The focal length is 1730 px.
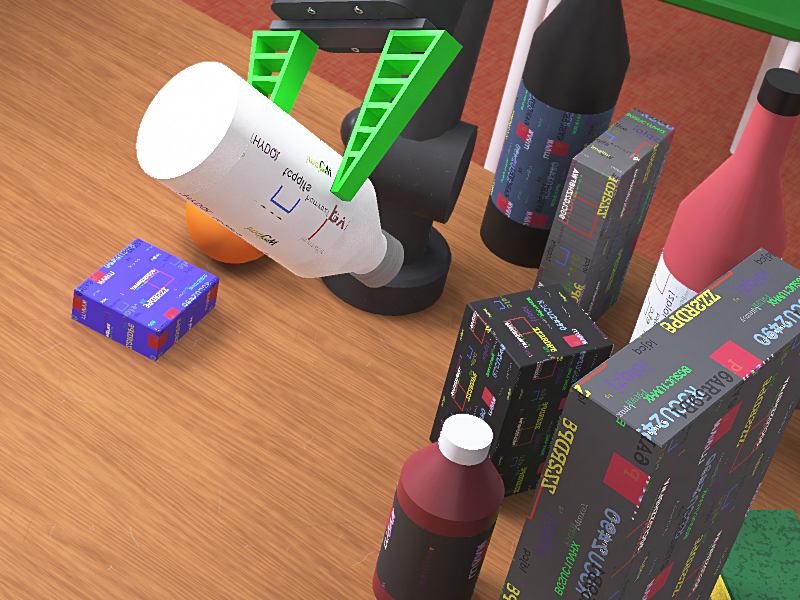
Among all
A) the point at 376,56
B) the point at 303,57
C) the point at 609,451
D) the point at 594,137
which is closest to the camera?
the point at 609,451

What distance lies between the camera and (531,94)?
1.314 meters

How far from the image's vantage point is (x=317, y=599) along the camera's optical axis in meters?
1.084

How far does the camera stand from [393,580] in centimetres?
107.0

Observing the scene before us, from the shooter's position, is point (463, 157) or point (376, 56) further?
point (376, 56)

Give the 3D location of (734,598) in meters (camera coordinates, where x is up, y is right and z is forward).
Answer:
(-0.192, 0.216, 1.114)

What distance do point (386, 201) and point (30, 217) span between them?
0.914ft

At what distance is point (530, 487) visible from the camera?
3.915 feet

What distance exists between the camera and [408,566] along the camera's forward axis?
1055 mm

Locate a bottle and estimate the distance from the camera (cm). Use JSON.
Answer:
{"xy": [262, 177], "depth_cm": 82.9}

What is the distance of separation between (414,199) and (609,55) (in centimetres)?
18.3

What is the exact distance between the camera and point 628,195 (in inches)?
49.41

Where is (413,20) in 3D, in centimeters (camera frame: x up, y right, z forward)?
(14.1, 0.7, 87.0)

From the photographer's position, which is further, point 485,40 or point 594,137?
point 485,40

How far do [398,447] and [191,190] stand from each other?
1.385 feet

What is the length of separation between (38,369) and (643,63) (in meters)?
2.216

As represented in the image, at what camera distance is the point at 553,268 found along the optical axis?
127.6cm

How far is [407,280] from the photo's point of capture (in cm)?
129.6
